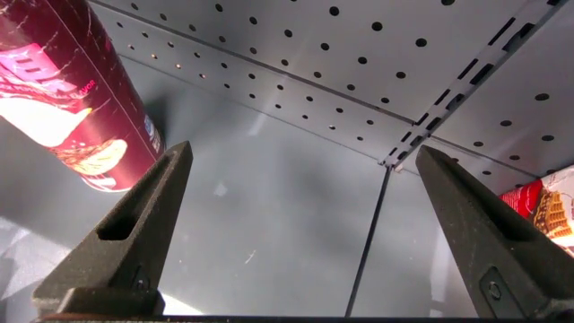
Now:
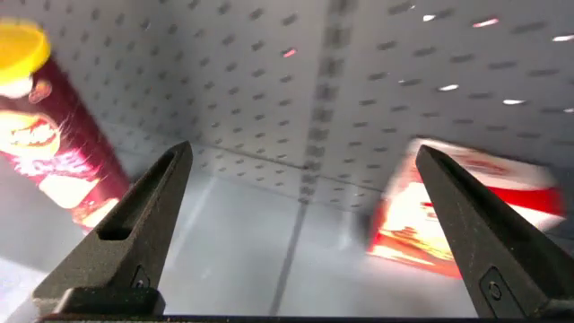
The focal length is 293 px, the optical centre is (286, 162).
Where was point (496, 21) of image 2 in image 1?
out of view
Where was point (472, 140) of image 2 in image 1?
out of view
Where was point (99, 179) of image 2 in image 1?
[91, 109]
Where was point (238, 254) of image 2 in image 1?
[295, 232]
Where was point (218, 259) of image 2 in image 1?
[268, 237]
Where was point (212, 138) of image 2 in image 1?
[275, 56]
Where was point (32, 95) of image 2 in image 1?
out of view
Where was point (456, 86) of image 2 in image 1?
out of view
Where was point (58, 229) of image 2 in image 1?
[48, 163]
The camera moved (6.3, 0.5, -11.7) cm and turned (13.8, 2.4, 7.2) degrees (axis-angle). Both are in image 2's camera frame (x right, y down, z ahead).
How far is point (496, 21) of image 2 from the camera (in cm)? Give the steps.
Same point in image 1: out of view, so can't triangulate
Depth by eye ≈ 19.0 cm
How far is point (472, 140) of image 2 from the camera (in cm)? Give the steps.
Same point in image 1: out of view, so can't triangulate
Depth by eye ≈ 26.1 cm
